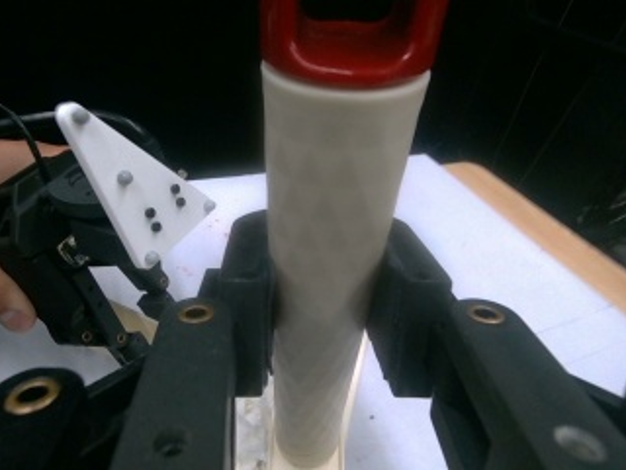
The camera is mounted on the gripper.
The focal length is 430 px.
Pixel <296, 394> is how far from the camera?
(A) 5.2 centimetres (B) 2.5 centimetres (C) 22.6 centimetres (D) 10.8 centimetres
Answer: (D) 10.8 centimetres
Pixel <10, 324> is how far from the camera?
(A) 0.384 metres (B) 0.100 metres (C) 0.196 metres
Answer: (C) 0.196 metres
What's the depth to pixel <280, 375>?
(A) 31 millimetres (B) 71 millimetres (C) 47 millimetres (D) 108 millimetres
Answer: (D) 108 millimetres
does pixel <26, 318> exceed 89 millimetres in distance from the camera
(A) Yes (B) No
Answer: (A) Yes
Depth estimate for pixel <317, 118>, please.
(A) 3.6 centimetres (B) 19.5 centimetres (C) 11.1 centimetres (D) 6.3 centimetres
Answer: (D) 6.3 centimetres
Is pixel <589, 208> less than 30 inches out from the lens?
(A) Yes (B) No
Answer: (B) No
